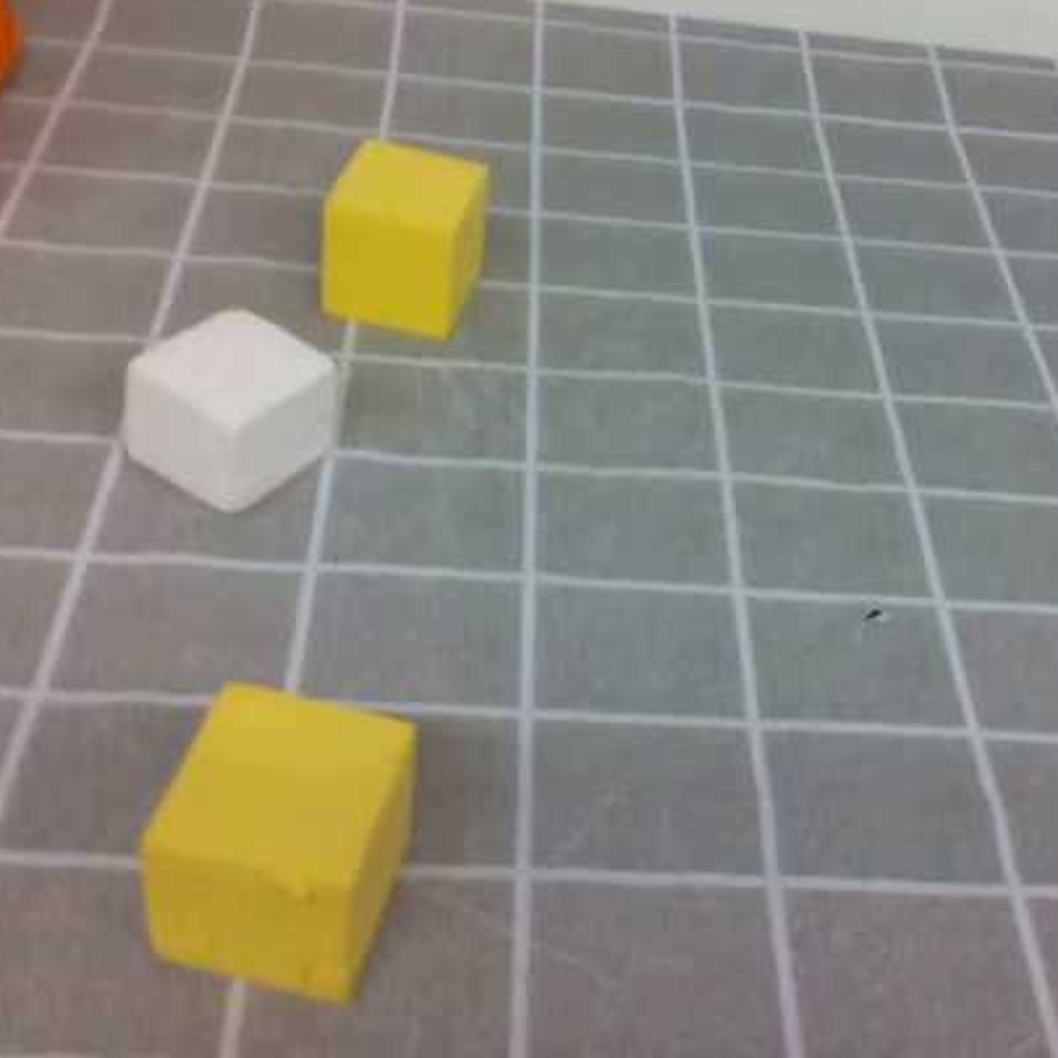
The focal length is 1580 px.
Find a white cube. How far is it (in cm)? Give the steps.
Position in the image: (229, 404)
Edge pixels: (140, 354), (318, 460)
Apparent size = √((318 - 140)² + (460 - 354)²) = 207 px
True size ≈ 4.8 cm
Distance = focal length × true size / apparent size = 1580 × 4.8 / 207 = 36.6 cm
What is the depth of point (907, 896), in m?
0.32
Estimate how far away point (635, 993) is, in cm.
29.5
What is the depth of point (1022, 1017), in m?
0.30
